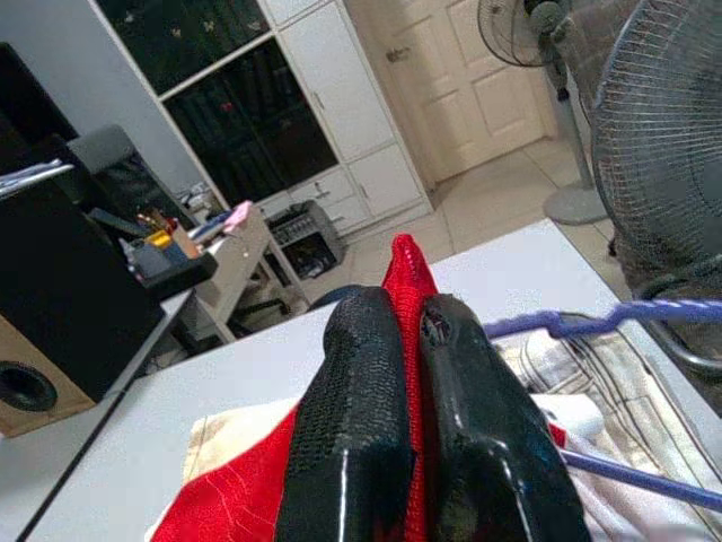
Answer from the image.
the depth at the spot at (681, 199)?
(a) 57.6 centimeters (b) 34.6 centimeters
a
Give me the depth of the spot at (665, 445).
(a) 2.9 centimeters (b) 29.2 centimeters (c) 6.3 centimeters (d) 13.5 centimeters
b
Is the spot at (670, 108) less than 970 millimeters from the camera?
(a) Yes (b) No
a
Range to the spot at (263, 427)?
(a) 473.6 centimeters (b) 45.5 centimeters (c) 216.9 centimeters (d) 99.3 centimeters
b
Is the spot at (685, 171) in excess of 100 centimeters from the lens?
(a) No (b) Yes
a
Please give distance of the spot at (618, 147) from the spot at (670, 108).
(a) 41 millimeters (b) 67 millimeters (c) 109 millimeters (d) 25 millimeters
b
